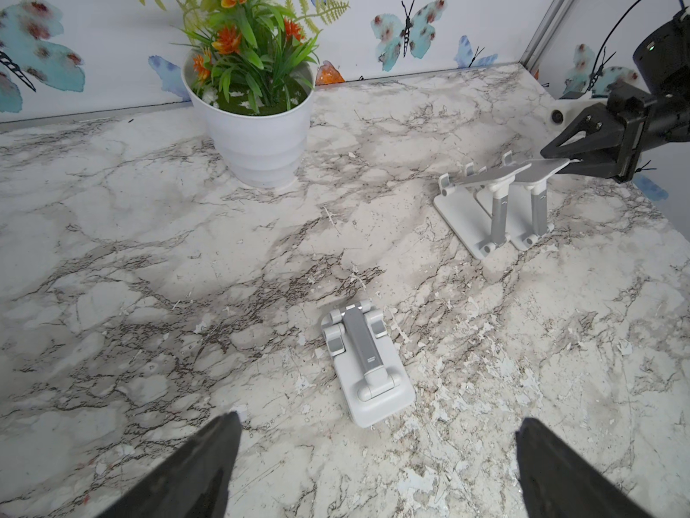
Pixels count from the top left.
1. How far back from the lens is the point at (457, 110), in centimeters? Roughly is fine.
54 cm
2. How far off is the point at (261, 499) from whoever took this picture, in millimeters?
253 mm
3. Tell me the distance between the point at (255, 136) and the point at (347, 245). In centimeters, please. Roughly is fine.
15 cm
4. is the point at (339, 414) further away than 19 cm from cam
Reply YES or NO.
YES
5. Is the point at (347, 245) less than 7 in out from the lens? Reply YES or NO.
NO
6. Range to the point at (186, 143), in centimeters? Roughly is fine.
42 cm
